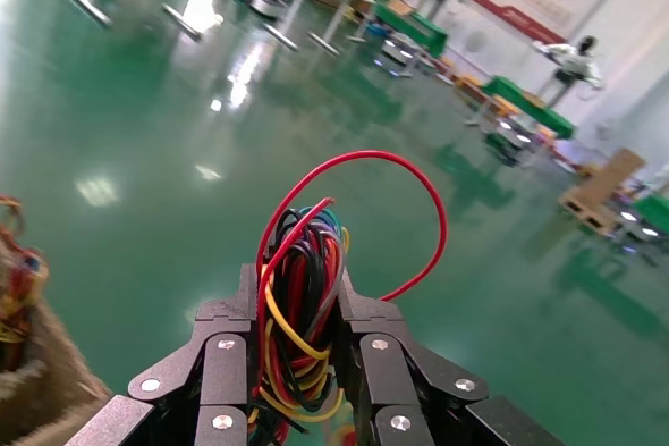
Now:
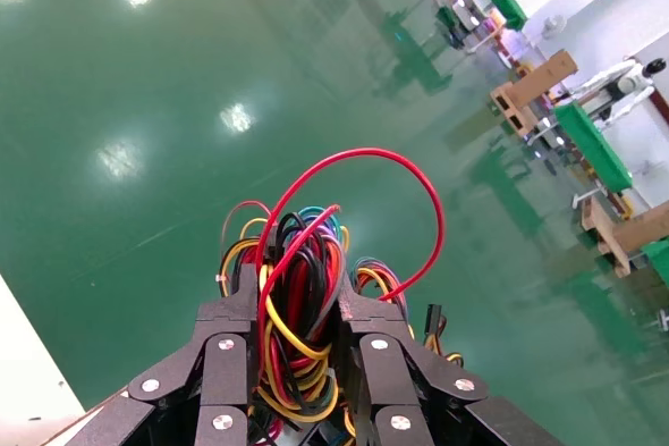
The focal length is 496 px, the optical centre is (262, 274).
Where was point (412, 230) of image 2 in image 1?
[508, 350]
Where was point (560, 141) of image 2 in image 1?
[650, 232]
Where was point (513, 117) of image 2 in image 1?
[589, 218]
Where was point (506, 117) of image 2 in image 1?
[581, 220]
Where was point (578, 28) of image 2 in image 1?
[635, 125]
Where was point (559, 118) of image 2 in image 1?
[641, 211]
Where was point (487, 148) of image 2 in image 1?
[569, 252]
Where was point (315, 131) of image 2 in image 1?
[388, 268]
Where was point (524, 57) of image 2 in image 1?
[585, 160]
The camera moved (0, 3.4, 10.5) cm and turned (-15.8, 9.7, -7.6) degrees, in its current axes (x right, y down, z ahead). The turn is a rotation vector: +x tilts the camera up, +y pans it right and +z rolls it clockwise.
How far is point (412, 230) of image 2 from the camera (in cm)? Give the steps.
Match in image 1: (508, 350)
Lens distortion: small
Corrected for the turn = (508, 350) rotated by (15.8, -9.7, 7.6) degrees = (406, 236)
Disparity in x = 406 - 412 = -6 px, too small to triangulate
Depth by eye ≈ 293.9 cm
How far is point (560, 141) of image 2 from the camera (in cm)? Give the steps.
Match in image 1: (650, 232)
Lens distortion: small
Corrected for the turn = (650, 232) rotated by (15.8, -9.7, 7.6) degrees = (554, 145)
Disparity in x = 554 - 560 = -6 px, too small to triangulate
Depth by eye ≈ 569.6 cm
